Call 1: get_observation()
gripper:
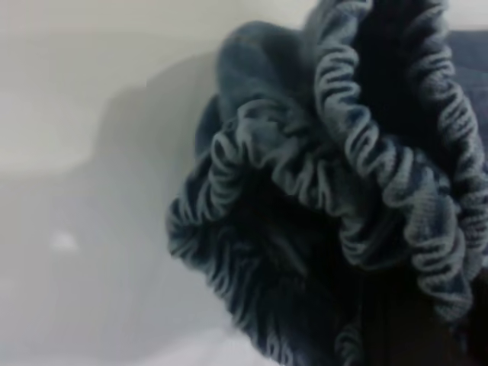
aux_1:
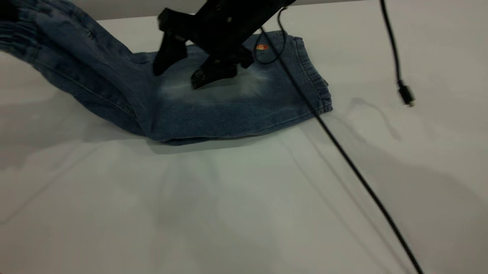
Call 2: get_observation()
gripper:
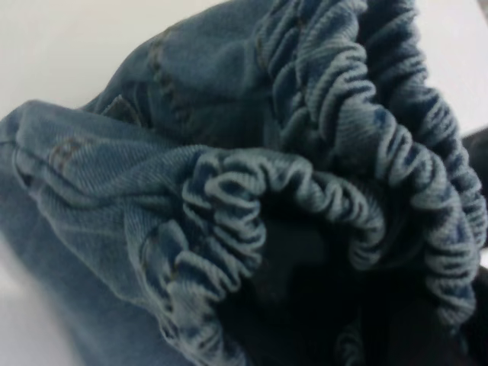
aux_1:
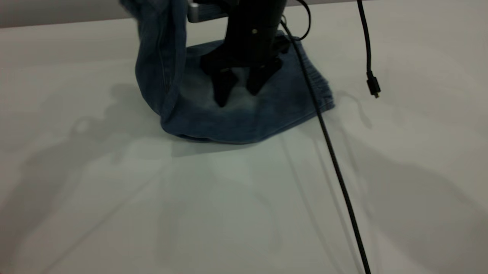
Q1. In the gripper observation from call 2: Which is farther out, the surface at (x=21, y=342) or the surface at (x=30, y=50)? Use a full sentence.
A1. In terms of distance to the camera, between the surface at (x=21, y=342) and the surface at (x=30, y=50) the larger belongs to the surface at (x=30, y=50).

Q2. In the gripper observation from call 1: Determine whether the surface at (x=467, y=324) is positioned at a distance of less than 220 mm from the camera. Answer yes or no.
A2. Yes

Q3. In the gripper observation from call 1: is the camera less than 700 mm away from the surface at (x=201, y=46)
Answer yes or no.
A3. Yes

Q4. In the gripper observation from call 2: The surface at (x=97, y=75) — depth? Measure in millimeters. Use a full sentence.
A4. The surface at (x=97, y=75) has a depth from the camera of 364 mm.

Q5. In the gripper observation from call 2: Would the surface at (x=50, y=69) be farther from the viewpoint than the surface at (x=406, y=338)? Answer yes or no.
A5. Yes

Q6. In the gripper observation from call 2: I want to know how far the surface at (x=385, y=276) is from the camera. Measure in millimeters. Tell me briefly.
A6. The surface at (x=385, y=276) sits 114 mm from the camera.

